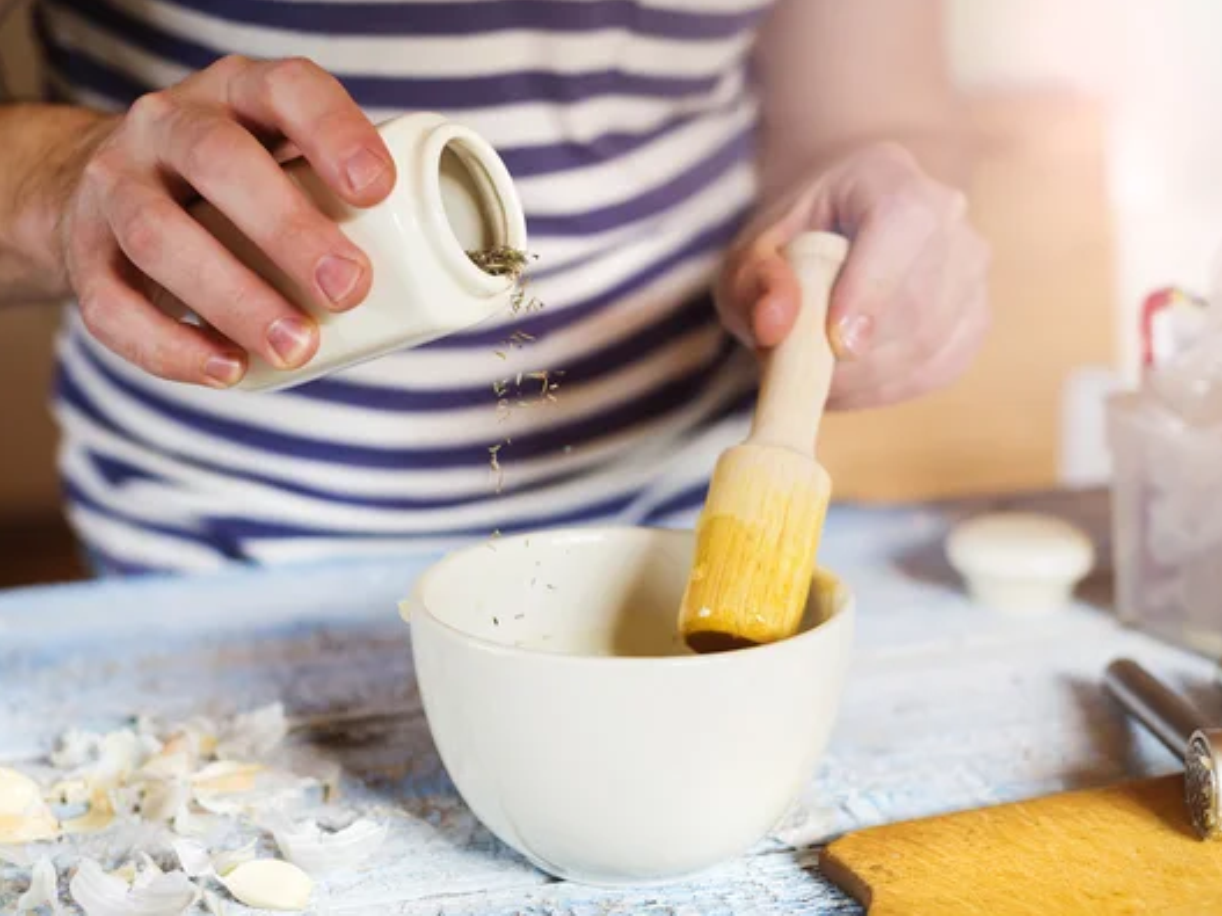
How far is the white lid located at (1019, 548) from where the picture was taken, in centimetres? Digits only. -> 92.4
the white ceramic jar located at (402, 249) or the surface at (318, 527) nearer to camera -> white ceramic jar located at (402, 249)
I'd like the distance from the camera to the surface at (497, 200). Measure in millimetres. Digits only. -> 739
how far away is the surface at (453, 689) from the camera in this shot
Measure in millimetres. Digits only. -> 697
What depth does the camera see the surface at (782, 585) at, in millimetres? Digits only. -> 738
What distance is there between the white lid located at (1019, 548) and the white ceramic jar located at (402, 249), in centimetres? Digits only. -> 34.4
